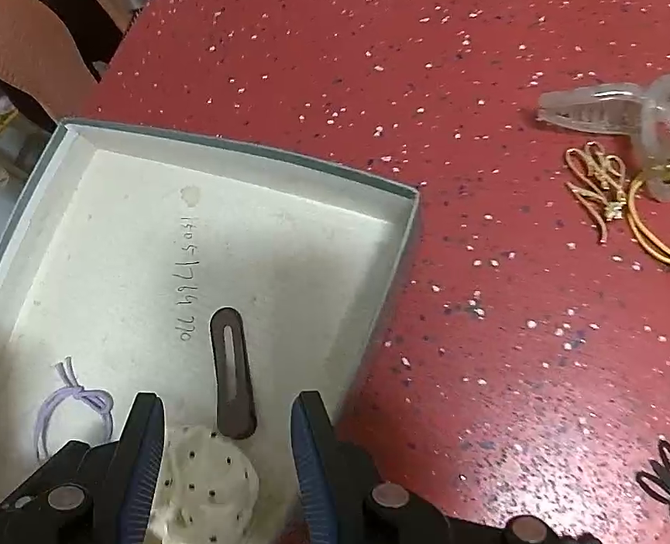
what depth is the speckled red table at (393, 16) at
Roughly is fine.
24 centimetres.
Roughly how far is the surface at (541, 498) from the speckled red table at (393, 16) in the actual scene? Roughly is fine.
24 centimetres.
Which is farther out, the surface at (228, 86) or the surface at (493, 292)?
The surface at (228, 86).
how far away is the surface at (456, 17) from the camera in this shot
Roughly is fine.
23 centimetres.
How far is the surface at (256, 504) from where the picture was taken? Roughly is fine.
17 centimetres.
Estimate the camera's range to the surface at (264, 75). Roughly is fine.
25 centimetres.
